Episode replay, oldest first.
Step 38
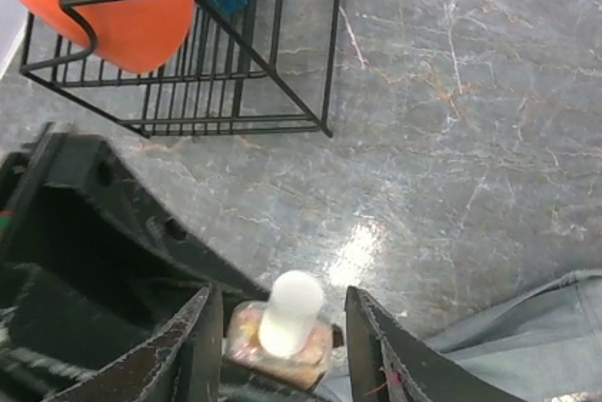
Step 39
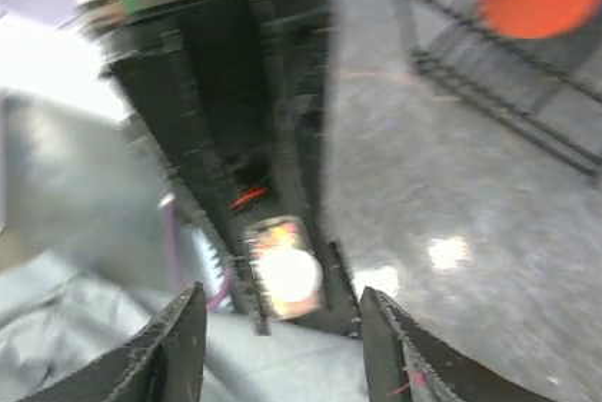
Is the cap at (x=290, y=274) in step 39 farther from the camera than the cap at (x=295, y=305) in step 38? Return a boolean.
true

